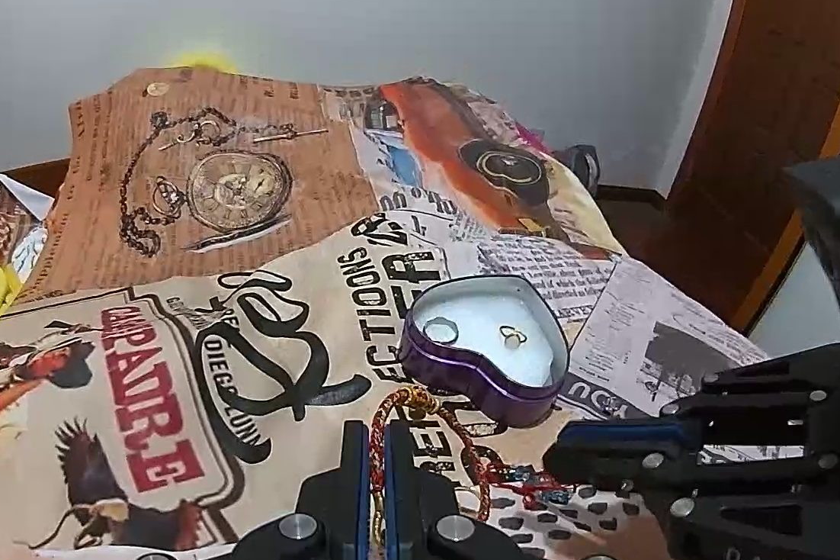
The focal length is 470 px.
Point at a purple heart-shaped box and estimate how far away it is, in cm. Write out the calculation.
Location: (485, 339)
Edge pixels: (413, 303), (565, 376)
Span in pixels = √((565 − 413)² + (376 − 303)²) = 169 px
Actual span ≈ 10.0 cm
Distance from the camera = focal length × actual span ÷ span in pixels = 470 × 10.0 ÷ 169 = 27.8 cm
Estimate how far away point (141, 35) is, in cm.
105.7
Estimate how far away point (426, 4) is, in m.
1.234
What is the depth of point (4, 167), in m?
1.131
